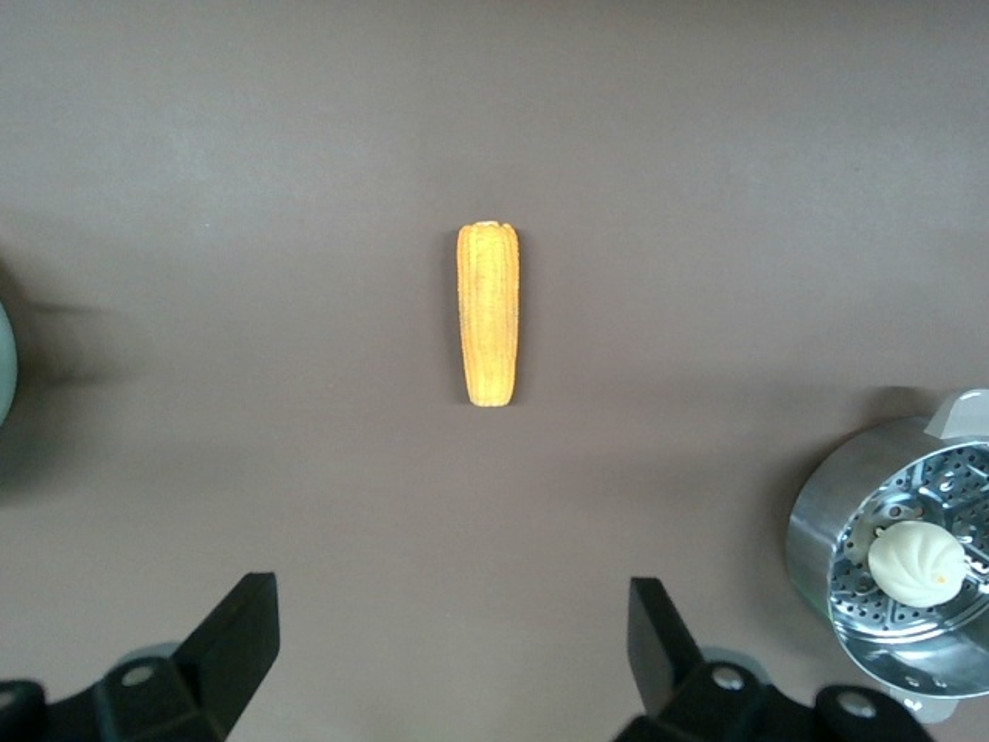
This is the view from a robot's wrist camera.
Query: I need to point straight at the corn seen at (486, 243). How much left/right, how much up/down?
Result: Right: 0.4 cm; up: 12.6 cm
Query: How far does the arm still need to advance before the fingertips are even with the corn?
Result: 32.8 cm
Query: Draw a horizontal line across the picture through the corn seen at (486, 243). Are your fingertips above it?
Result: No
